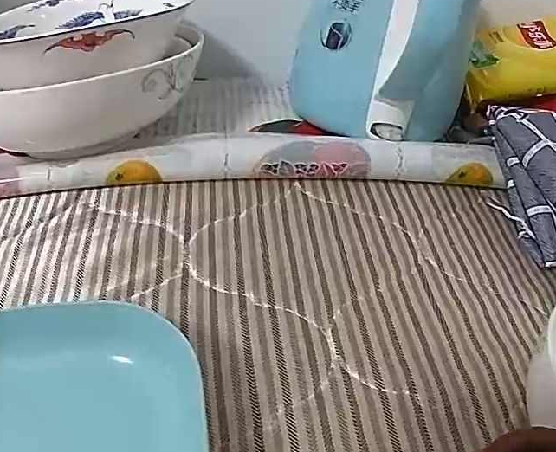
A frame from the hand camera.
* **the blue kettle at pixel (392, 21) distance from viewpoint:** 36.1 centimetres
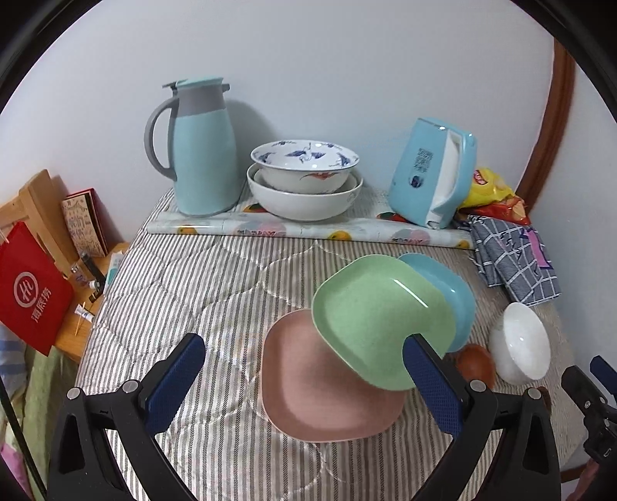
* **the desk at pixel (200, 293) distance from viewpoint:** 29.2 centimetres
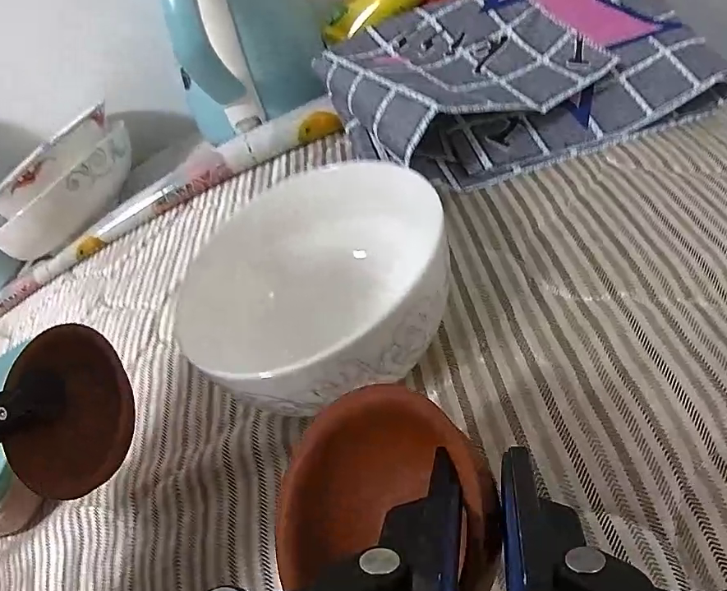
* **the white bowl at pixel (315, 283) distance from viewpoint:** 24.9 centimetres
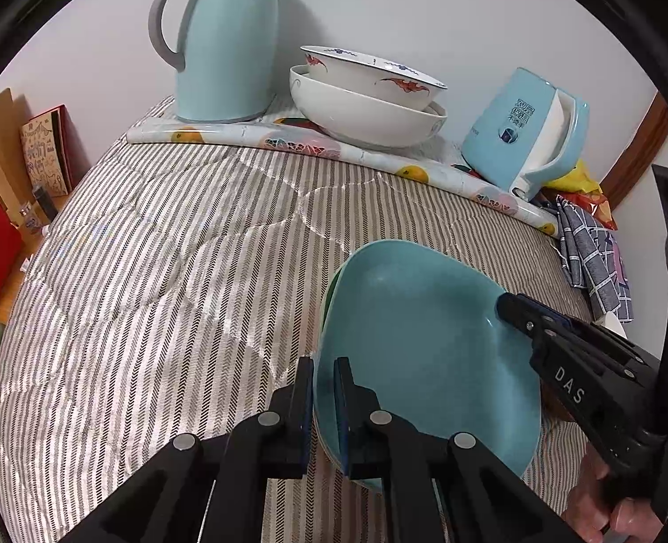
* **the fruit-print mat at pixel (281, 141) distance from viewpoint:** 25.1 centimetres
